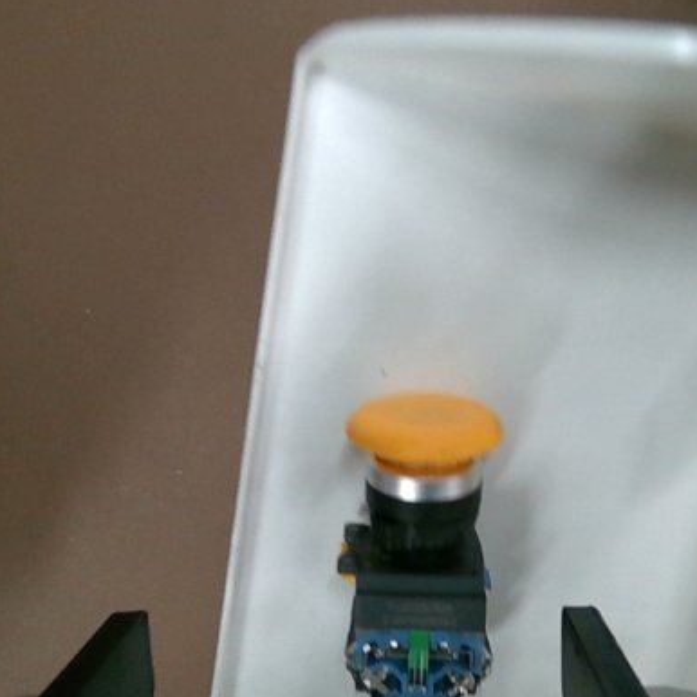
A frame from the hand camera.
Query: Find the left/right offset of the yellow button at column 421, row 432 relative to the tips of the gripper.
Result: Right: 1.6 cm.
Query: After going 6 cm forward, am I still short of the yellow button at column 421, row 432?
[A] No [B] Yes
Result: A
